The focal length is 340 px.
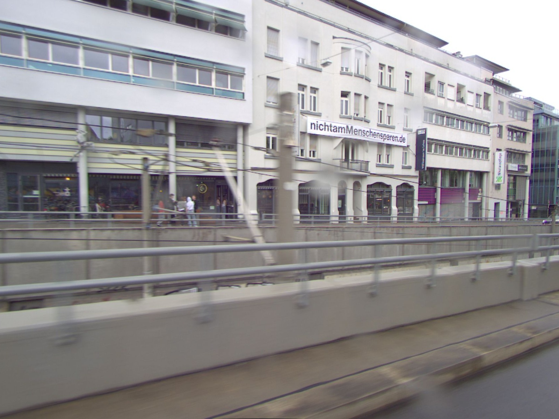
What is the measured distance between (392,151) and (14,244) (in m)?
31.4

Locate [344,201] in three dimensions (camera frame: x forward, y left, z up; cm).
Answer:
(3008, -558, 68)

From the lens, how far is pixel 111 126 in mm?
23771

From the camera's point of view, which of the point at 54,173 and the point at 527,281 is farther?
the point at 54,173

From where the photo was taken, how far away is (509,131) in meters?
50.3

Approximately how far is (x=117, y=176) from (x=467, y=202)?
137ft

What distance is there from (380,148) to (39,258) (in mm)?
29675

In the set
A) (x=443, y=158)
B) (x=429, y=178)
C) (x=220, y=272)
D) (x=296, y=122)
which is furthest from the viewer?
(x=429, y=178)

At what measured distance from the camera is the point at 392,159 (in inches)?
1331

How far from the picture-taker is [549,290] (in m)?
6.20

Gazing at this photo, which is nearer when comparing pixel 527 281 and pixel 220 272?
pixel 527 281

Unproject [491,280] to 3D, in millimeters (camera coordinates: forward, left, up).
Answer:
(5249, -3131, -1010)

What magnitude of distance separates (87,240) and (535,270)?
10.4 meters

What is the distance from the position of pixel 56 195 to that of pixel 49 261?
1248 centimetres

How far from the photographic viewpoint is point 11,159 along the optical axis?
18146mm

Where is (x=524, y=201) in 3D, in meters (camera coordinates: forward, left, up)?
(56.29, -38.74, 1.24)

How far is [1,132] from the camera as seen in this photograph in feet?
56.6

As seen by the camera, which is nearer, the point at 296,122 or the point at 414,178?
the point at 296,122

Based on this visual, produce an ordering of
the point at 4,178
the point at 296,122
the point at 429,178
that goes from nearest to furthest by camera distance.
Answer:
1. the point at 296,122
2. the point at 4,178
3. the point at 429,178

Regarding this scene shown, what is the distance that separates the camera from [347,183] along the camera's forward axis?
30.0 meters

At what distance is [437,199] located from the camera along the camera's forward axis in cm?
3957

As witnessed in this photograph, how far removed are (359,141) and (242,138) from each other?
11.7m

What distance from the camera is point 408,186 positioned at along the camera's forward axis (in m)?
35.7
